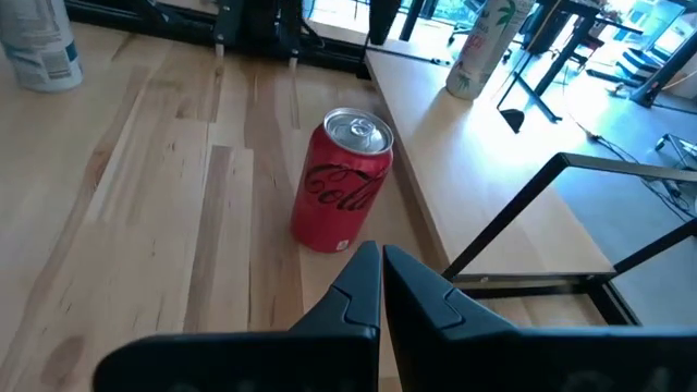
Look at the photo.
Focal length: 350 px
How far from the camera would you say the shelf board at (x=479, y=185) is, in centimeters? 39 centimeters
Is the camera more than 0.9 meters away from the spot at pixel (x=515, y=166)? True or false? false
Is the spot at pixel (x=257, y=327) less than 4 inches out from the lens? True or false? false
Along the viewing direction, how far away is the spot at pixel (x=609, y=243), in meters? 1.88 meters
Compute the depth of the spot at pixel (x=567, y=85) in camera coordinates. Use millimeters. 3469 millimeters
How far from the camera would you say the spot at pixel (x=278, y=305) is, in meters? 0.28 meters
